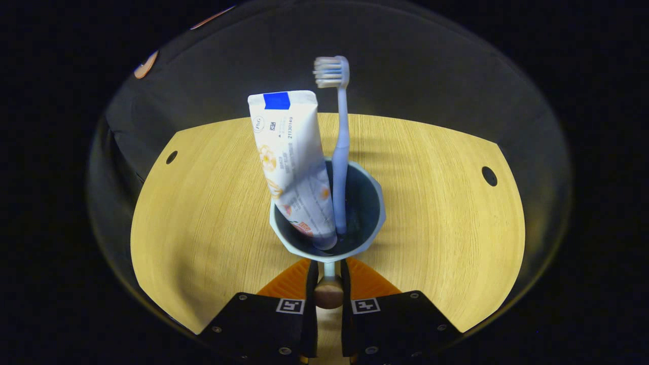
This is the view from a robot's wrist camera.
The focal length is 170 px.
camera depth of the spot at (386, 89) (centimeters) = 24
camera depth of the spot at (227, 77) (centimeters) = 22
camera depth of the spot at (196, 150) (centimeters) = 30
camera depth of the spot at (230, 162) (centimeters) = 27
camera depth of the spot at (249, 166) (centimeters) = 26
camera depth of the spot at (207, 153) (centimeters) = 29
